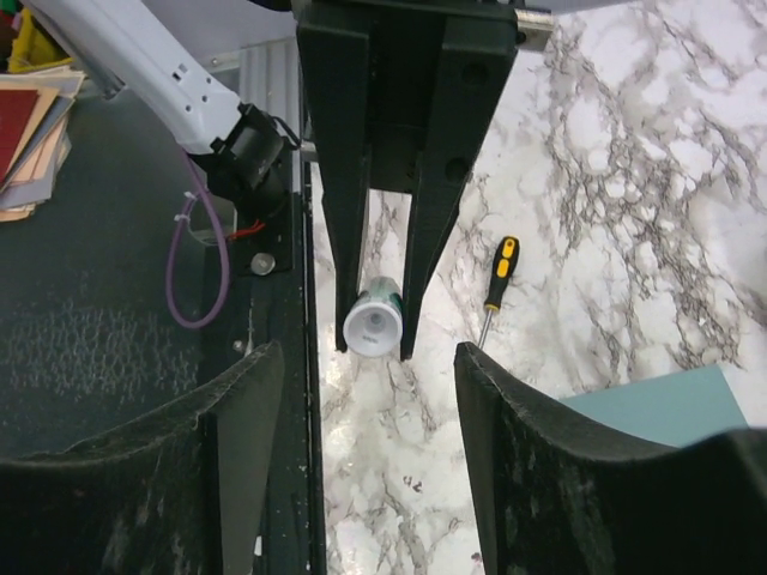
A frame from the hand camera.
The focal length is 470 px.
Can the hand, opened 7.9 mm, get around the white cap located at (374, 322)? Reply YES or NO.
NO.

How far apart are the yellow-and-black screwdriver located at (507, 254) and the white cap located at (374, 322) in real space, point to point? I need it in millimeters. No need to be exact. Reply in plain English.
The distance separating the yellow-and-black screwdriver located at (507, 254) and the white cap located at (374, 322) is roughly 371 mm.

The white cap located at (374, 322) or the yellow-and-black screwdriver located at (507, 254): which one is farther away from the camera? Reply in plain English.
Of the white cap located at (374, 322) and the yellow-and-black screwdriver located at (507, 254), the one with the larger depth is the yellow-and-black screwdriver.

